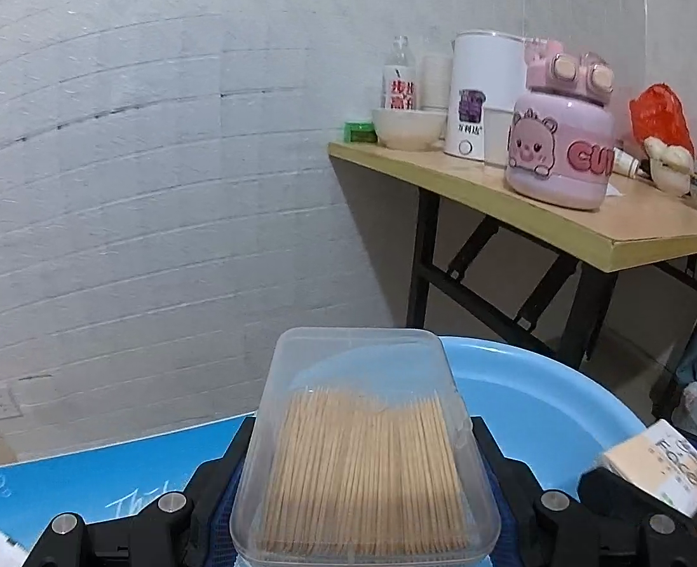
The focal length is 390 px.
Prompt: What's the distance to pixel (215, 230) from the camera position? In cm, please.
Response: 70.3 centimeters.

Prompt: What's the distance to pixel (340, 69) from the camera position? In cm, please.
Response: 66.6 centimeters.

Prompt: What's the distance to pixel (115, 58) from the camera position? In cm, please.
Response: 49.8 centimeters.

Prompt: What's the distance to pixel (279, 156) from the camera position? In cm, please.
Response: 69.6 centimeters.

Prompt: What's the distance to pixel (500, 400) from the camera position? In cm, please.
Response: 27.8 centimeters.

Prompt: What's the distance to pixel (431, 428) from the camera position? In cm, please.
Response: 10.4 centimeters.

